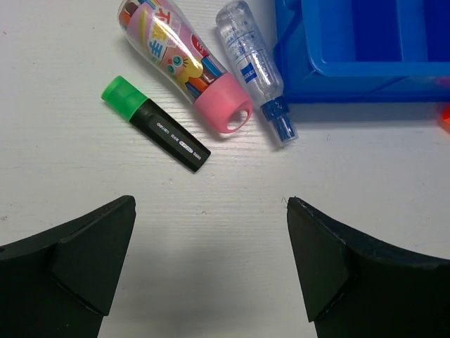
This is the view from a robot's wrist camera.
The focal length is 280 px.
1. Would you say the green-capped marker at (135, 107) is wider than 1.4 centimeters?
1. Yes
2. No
1
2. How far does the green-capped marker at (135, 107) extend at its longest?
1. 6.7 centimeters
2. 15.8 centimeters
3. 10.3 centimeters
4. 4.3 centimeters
3
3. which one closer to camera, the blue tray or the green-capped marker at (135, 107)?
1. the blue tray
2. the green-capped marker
2
